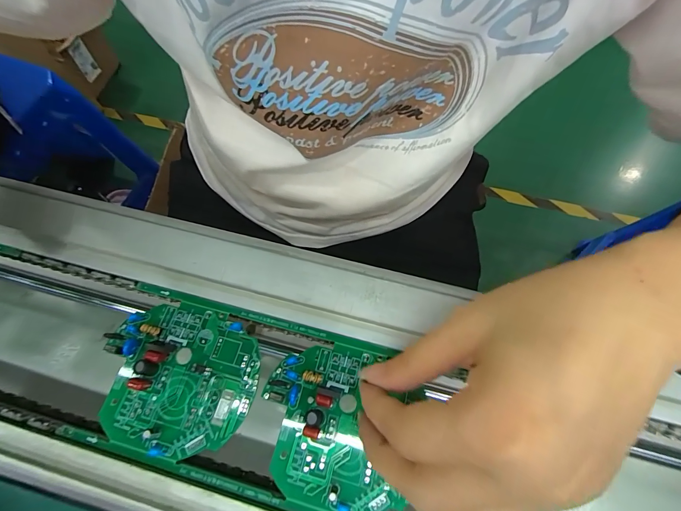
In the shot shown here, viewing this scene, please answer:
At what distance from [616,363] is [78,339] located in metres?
0.507

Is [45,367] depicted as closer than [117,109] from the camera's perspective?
Yes

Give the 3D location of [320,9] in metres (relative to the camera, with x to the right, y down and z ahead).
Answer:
(-0.010, -0.127, 0.172)

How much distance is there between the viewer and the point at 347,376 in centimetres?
20.2

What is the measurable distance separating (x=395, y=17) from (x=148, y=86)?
4.681 feet

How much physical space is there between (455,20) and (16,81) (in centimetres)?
86.4

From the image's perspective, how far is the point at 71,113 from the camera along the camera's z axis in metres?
0.721

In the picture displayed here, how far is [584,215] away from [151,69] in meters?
1.587

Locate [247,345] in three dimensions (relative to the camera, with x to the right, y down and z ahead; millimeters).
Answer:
(-59, 57, 211)

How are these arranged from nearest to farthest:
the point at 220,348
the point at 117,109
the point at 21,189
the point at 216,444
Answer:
1. the point at 216,444
2. the point at 220,348
3. the point at 21,189
4. the point at 117,109

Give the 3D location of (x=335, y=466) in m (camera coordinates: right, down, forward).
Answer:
(-0.003, 0.116, 0.183)

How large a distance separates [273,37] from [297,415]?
21.4cm

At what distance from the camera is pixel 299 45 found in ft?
0.607

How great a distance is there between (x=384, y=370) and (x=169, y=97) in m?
1.438

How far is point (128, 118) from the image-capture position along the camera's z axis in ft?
4.054

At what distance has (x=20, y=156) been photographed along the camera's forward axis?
673 mm

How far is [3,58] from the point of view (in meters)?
0.630

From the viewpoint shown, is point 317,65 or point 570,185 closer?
point 317,65

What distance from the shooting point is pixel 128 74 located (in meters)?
1.252

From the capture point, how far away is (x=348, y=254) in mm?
389

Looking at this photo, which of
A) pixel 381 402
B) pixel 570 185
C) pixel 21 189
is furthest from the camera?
pixel 570 185

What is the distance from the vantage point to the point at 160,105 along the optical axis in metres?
1.258

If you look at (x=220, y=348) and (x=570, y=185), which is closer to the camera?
(x=220, y=348)
